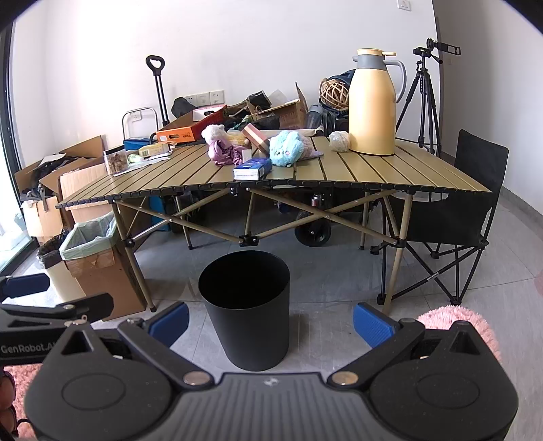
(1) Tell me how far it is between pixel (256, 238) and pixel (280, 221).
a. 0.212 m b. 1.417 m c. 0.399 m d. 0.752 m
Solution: d.
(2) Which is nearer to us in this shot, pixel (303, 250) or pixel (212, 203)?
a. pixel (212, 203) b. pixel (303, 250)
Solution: b.
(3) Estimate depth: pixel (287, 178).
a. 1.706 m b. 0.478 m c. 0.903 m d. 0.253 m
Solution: b.
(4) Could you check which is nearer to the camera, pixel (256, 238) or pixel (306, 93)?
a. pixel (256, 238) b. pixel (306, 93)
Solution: a.
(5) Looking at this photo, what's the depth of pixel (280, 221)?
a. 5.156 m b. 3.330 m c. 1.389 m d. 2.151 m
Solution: c.
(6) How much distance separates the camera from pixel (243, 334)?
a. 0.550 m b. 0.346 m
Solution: a.
